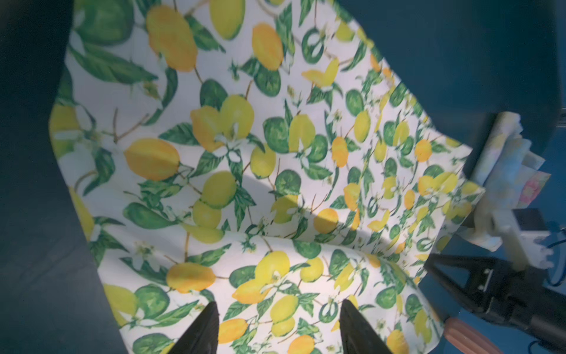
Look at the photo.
### What is the distance between the camera and the lemon cloth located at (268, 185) in inches? Roughly is fine.
6

